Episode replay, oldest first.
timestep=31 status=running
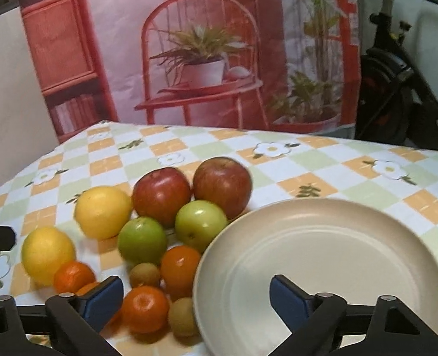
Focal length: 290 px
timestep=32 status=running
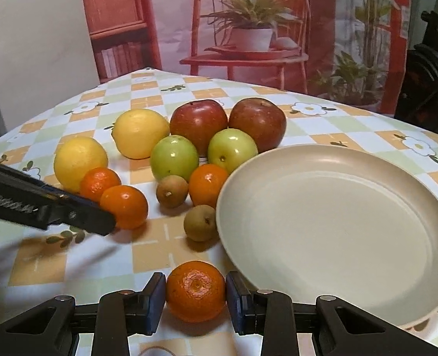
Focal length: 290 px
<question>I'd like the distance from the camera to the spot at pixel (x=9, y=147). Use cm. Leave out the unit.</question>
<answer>39.2</answer>
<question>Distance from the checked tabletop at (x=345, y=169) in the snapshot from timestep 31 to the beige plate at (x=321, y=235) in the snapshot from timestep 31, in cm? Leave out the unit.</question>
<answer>15.2</answer>
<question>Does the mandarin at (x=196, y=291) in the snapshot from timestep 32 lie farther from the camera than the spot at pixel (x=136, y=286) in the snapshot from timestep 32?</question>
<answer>no</answer>
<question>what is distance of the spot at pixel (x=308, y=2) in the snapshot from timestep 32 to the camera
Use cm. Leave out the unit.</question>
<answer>85.7</answer>
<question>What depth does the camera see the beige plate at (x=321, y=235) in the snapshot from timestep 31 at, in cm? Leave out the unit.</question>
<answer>25.7</answer>
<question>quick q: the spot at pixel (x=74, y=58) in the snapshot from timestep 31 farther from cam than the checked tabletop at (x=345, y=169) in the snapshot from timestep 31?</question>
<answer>yes</answer>
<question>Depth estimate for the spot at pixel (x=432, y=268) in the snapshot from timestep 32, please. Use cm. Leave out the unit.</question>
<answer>16.9</answer>
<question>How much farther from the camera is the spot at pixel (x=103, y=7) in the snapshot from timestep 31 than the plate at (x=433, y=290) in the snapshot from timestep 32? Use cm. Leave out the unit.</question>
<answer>56.6</answer>
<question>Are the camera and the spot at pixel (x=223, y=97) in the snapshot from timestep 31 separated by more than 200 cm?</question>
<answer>no</answer>
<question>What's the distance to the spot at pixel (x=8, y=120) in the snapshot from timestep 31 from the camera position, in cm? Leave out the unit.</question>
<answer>98.2</answer>
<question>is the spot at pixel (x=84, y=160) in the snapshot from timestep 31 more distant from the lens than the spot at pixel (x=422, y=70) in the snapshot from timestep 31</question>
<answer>no</answer>
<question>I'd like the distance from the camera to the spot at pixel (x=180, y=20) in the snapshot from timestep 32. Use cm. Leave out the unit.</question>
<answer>82.9</answer>
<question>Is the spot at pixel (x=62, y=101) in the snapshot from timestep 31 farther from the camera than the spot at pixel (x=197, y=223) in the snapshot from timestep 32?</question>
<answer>yes</answer>
